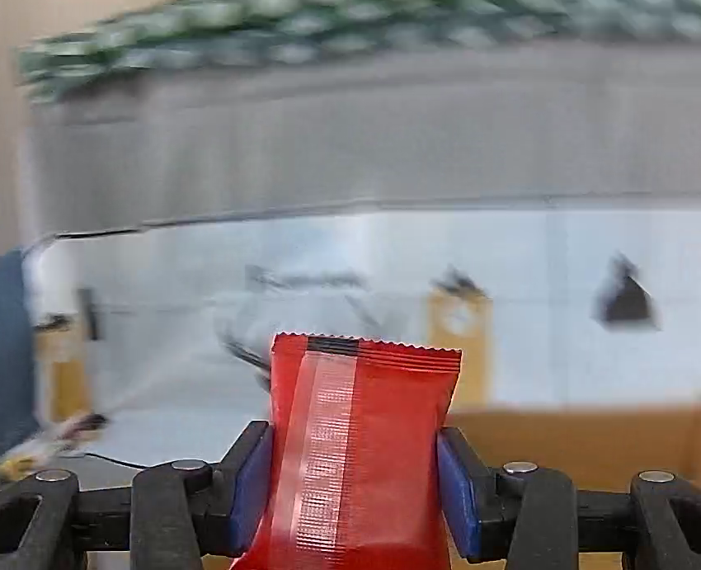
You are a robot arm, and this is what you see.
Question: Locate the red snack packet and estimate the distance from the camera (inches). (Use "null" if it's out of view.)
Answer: [358, 476], 5.2 inches

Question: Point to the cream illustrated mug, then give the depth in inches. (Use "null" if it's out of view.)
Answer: null

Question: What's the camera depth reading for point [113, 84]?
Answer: Approximately 25.4 inches

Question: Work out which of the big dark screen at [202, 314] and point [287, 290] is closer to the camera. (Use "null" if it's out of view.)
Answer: null

